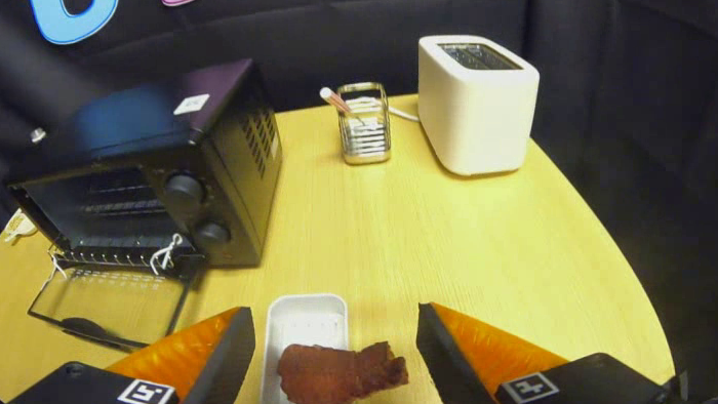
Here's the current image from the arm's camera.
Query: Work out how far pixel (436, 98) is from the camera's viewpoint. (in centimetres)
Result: Pixel (436, 98) sits about 41.3 centimetres away.
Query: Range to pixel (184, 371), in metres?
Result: Somewhere near 0.084 metres.
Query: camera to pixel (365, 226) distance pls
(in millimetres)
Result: Depth: 394 millimetres.
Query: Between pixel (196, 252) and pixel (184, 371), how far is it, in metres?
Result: Just about 0.287 metres.
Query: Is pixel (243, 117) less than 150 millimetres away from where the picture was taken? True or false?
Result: False.
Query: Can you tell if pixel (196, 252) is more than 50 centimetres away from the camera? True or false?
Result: False.
